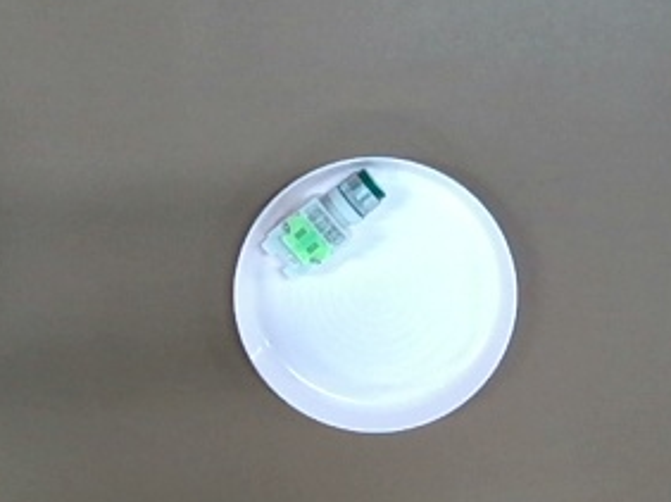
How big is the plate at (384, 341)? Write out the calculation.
Actual span ≈ 18.4 cm
Opposite edges: (234, 295), (515, 295)
Span in the image = 515 - 234 = 281 px
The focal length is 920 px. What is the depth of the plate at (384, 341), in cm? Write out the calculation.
Distance = focal length × actual span / span in the image = 920 × 18.4 / 281 = 60.2 cm
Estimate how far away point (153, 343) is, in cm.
62.9
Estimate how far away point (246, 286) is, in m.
0.607
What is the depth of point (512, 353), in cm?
62.4
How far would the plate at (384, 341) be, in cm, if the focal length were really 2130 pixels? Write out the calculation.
Distance = focal length × actual span / span in the image = 2130 × 18.4 / 281 = 139.5 cm
